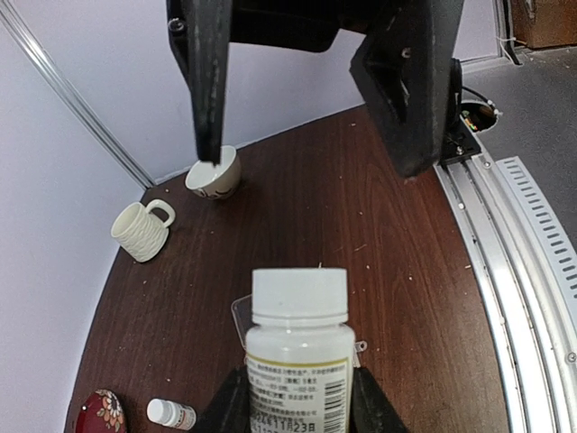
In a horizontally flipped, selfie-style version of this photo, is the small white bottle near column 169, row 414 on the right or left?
right

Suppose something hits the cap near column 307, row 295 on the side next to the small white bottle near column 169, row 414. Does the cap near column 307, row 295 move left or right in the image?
right

